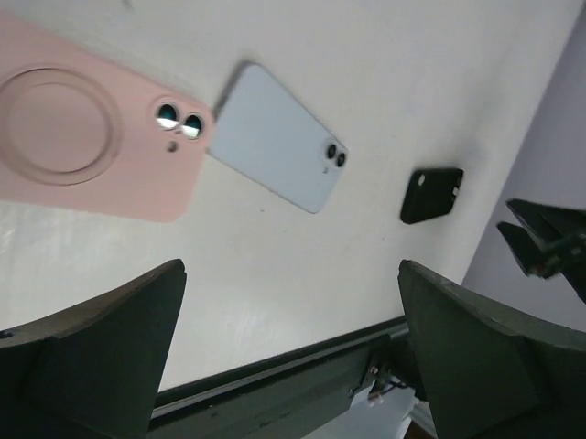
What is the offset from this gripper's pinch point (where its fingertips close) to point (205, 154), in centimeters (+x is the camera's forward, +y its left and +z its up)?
(9.7, 6.0, 6.6)

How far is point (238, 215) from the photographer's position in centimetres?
28.7

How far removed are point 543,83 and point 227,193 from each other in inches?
28.59

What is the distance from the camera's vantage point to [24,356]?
0.201ft

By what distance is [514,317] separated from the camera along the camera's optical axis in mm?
85

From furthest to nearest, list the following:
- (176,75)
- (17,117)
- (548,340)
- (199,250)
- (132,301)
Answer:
(199,250) > (176,75) > (17,117) > (132,301) > (548,340)

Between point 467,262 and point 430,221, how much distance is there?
0.964 feet

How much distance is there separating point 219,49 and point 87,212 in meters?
0.128

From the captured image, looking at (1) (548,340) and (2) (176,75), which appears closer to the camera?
(1) (548,340)

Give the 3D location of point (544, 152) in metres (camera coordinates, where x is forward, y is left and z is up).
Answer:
(0.758, -0.531, 0.156)

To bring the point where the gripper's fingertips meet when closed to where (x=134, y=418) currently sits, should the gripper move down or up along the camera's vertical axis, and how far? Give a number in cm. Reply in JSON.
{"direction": "down", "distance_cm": 3.9}

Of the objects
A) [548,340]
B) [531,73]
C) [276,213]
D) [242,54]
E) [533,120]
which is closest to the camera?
[548,340]

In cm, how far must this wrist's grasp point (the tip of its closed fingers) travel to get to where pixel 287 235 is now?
18.8

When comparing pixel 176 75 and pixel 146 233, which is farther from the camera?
pixel 146 233

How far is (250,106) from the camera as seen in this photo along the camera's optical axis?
25.4 centimetres

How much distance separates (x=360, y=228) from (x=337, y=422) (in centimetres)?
36.8

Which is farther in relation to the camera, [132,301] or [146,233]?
[146,233]

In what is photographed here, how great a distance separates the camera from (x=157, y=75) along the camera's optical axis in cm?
20.7

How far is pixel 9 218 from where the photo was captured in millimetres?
183

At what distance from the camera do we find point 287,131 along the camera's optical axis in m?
0.284

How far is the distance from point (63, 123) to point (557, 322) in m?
0.910

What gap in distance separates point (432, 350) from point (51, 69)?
0.206 m

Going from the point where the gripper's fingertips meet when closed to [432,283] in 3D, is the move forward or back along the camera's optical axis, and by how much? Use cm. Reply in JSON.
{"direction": "back", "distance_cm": 3.7}

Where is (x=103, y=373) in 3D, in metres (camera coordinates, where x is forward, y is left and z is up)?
(0.086, 0.046, -0.036)

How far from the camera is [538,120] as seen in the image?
763mm

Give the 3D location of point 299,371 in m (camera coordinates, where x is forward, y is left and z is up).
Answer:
(0.452, -0.006, -0.185)

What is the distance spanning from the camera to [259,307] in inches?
13.77
